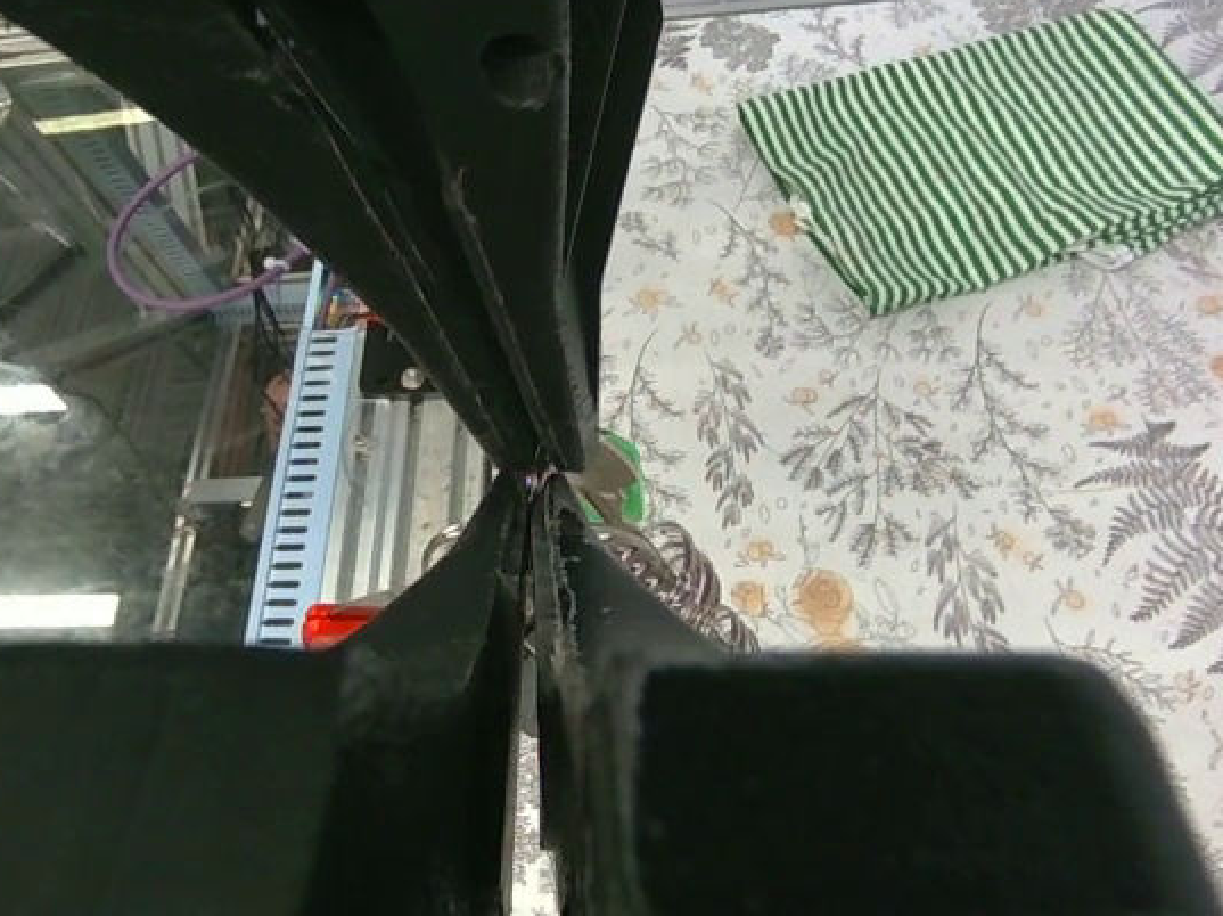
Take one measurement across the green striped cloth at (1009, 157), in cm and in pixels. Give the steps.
Actual size ≈ 27.9 cm
Edges: (796, 212), (1215, 105)
Apparent size = sqrt((1215 - 796)^2 + (212 - 105)^2) = 432 px
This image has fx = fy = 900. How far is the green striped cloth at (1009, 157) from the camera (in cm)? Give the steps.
Distance from the camera = focal length * actual size / apparent size = 900 * 27.9 / 432 = 58.1 cm
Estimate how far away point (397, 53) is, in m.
0.09
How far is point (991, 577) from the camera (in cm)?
45.8
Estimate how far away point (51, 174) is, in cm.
70.7
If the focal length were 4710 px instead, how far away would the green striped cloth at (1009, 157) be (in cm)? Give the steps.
Distance from the camera = focal length * actual size / apparent size = 4710 * 27.9 / 432 = 304.2 cm
